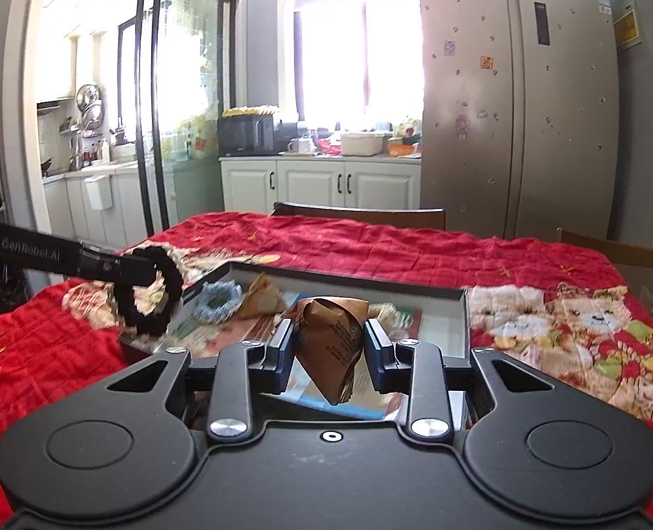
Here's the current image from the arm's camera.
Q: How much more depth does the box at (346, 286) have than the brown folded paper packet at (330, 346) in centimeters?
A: 29cm, approximately.
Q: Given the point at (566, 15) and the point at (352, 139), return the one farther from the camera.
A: The point at (352, 139) is further away.
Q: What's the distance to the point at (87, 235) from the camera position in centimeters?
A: 295cm.
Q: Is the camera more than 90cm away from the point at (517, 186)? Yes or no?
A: yes
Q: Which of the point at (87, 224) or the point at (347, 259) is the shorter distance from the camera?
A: The point at (347, 259).
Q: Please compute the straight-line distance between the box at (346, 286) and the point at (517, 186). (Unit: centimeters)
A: approx 119cm
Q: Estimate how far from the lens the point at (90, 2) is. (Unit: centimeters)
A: Depth: 192cm.
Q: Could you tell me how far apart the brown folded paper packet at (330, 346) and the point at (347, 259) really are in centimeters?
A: Best guess: 44cm.
